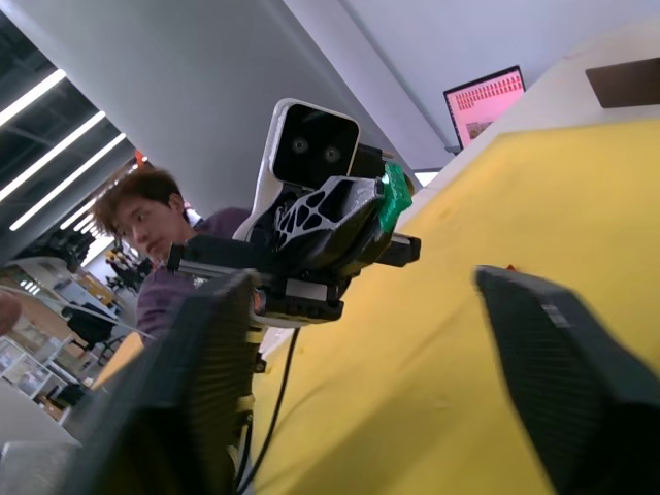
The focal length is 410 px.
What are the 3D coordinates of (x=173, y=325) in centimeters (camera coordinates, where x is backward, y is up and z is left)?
(-7.2, -1.4, 2.8)

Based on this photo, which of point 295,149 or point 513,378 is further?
point 295,149

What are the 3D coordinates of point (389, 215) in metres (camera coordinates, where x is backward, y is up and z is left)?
(-0.129, 0.010, -0.019)

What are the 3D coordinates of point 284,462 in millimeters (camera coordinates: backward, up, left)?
(-385, -205, 44)

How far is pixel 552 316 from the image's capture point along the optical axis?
72mm

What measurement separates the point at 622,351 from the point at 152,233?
967 mm

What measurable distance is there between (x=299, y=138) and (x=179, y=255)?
3.66 inches

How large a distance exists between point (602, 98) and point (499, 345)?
0.616 m

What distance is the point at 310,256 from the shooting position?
0.175 metres

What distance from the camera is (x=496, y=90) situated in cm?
124.8

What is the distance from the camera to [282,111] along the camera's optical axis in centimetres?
21.6

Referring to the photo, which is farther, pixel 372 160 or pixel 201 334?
pixel 372 160

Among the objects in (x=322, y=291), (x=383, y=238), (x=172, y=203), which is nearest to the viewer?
(x=383, y=238)

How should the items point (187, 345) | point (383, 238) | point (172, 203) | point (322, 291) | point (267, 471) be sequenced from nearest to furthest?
point (187, 345), point (383, 238), point (322, 291), point (267, 471), point (172, 203)

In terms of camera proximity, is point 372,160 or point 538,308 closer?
point 538,308

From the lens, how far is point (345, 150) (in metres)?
0.226

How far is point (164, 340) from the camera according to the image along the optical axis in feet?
0.228

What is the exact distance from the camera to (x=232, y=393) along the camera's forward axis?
0.084m

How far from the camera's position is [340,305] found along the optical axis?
192mm

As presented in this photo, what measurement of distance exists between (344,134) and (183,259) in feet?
0.365

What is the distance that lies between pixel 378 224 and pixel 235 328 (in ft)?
0.221

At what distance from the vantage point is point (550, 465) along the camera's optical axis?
0.247 ft

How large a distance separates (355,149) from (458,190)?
42.8 centimetres
